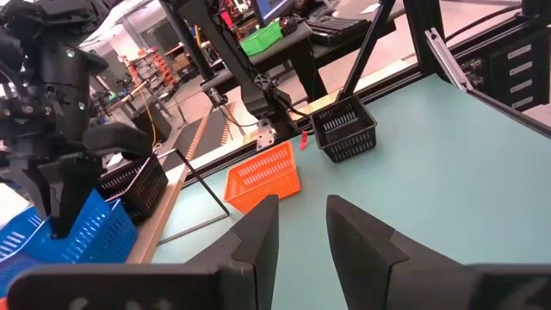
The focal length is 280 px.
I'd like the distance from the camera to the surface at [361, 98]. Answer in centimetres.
66.0 cm

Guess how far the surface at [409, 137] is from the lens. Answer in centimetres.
50.4 cm

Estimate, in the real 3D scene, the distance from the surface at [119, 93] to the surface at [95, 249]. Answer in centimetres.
407.2 cm

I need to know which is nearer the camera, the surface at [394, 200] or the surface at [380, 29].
The surface at [394, 200]

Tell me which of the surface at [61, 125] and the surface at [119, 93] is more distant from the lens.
The surface at [119, 93]

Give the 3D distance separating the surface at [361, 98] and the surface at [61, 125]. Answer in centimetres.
57.4 cm

